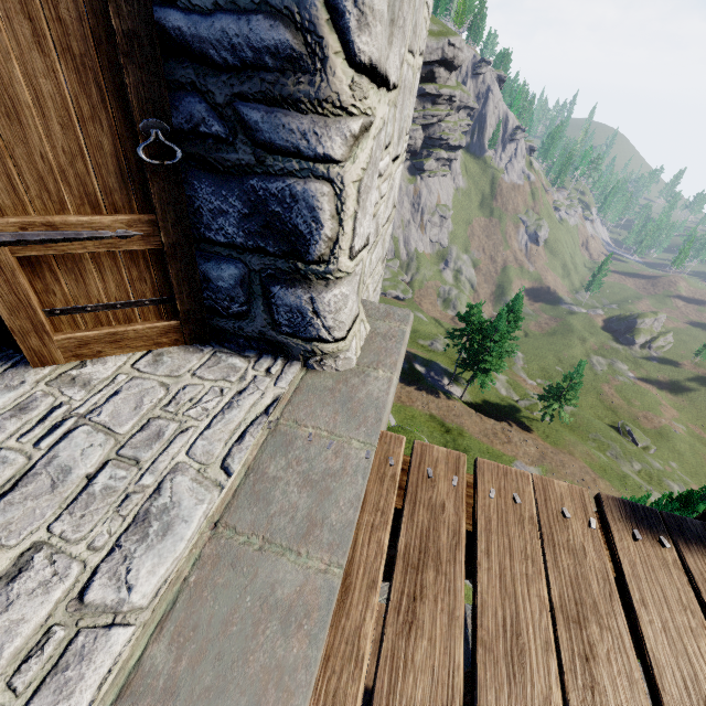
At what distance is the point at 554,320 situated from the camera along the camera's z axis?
77500 millimetres

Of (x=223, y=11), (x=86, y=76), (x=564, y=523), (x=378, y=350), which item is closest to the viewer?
(x=223, y=11)

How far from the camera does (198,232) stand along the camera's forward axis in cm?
166

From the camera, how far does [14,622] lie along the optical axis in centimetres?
100

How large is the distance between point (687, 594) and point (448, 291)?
7986 cm

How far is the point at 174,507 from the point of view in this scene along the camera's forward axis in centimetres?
130

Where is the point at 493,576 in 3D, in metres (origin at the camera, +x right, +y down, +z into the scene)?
(0.51, 0.81, 1.28)

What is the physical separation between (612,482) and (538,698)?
50.0 m

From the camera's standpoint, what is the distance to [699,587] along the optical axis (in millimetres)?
1331

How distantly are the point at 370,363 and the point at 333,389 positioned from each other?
0.32 m

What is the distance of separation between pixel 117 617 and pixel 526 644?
4.14ft

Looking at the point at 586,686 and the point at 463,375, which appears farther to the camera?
the point at 463,375

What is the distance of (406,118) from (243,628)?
13.3 ft

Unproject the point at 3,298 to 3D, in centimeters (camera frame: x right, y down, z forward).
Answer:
(-149, -23, 151)

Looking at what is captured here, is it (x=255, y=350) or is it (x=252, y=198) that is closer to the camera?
(x=252, y=198)

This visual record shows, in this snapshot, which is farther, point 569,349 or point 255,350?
point 569,349

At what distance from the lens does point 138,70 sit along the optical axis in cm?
125

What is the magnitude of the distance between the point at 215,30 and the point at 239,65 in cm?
12

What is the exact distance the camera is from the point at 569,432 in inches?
1909

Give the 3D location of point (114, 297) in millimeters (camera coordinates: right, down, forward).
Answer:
(-1164, -272, 1721)

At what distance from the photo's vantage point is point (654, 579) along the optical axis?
1334 mm

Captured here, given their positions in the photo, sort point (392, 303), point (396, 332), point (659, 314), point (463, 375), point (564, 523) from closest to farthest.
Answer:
point (564, 523), point (396, 332), point (463, 375), point (392, 303), point (659, 314)

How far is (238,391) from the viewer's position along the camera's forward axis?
5.85ft
